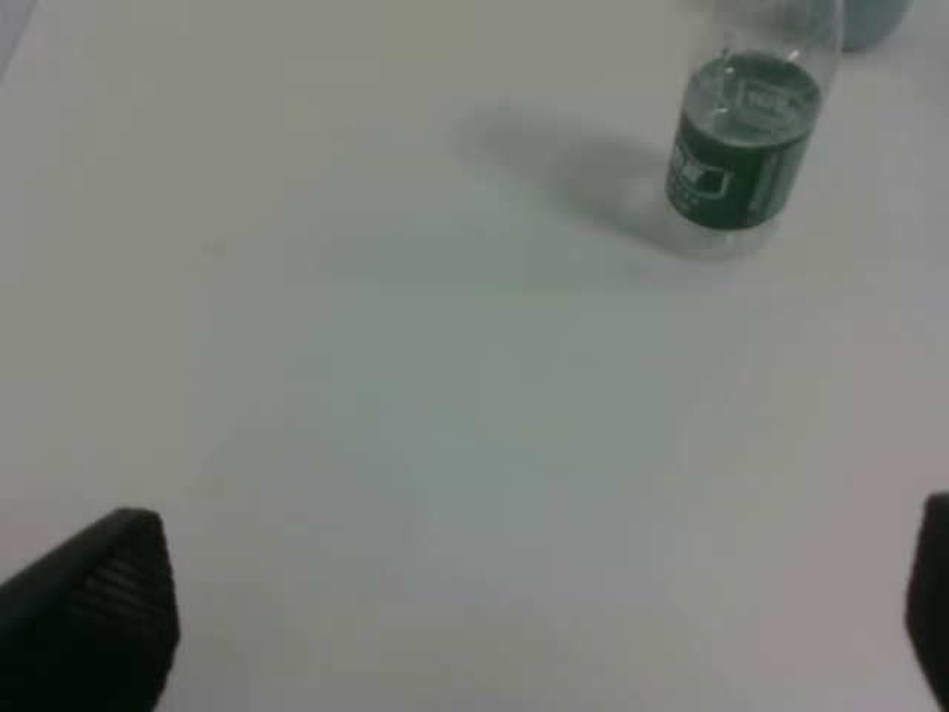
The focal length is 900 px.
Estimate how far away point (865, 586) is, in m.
0.308
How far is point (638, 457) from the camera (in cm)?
34.1
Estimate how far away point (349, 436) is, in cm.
35.0
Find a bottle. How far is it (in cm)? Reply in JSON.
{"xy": [768, 55], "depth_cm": 34.4}
